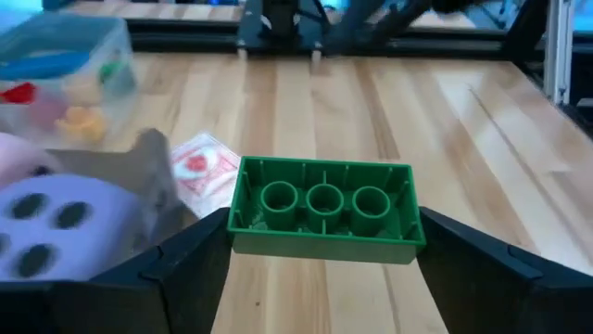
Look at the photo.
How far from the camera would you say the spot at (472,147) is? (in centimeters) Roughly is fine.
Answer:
33cm.
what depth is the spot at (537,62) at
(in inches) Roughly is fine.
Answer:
18in.
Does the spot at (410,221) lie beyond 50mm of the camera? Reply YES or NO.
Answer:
YES.
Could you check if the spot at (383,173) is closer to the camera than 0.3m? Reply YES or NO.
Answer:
YES.
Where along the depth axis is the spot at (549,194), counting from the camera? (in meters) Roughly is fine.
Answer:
0.28m.
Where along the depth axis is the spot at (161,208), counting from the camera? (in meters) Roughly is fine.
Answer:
0.20m.
